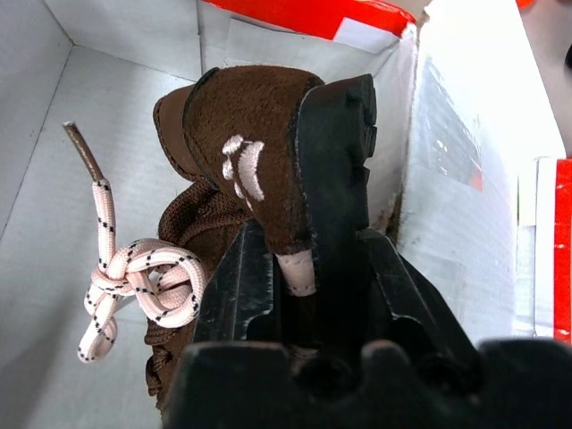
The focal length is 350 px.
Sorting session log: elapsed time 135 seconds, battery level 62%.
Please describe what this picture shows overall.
A dark gripper reaches into a pale box from the bottom of the picture. Inside the box are a brown fabric item with black trim and a pale mark, and a knotted piece of light rope with dark flecks. Some red and white material can be seen around the outside of the box.

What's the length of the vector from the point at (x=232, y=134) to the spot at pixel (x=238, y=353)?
roughly 41 mm

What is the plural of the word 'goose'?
The plural of 'goose' is 'geese'.

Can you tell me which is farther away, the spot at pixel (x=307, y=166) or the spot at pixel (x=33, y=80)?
the spot at pixel (x=33, y=80)

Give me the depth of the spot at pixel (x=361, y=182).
roughly 73 mm

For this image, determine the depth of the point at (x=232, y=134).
roughly 70 mm

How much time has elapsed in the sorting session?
The elapsed time is 135 seconds.

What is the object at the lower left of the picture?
A knotted piece of rope

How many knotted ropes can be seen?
There is one knotted rope.

